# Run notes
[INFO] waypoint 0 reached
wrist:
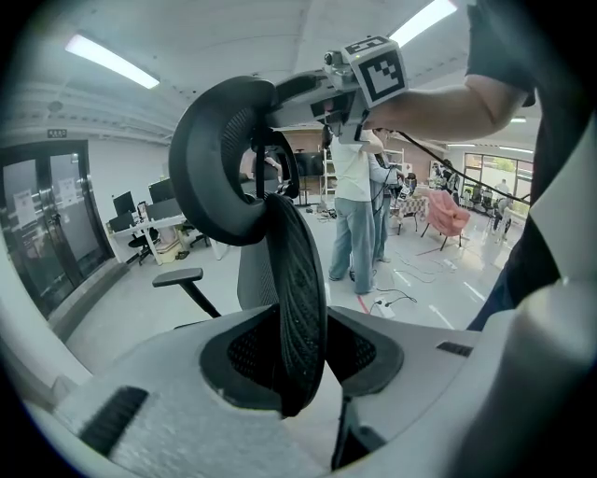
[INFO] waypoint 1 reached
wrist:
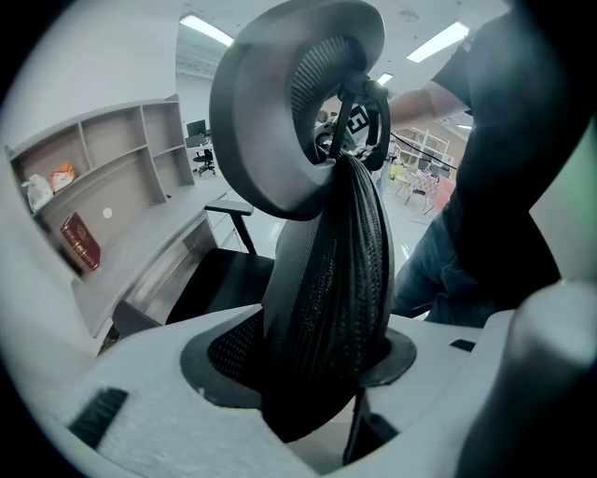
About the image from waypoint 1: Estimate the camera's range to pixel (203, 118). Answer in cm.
290
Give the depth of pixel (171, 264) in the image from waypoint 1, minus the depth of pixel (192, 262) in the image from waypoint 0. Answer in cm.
-117
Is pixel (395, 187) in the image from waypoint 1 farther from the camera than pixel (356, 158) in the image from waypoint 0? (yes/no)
yes
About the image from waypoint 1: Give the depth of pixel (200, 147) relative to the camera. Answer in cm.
247
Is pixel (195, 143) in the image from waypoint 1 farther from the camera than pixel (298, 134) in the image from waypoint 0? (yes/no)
no
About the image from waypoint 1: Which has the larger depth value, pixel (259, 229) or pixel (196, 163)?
pixel (196, 163)
